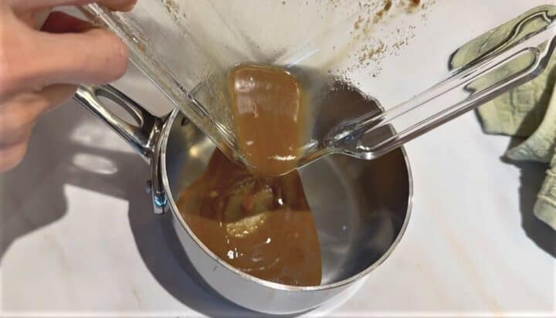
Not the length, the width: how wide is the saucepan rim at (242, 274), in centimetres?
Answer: roughly 13.9 centimetres
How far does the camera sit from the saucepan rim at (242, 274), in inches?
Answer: About 19.0 inches.
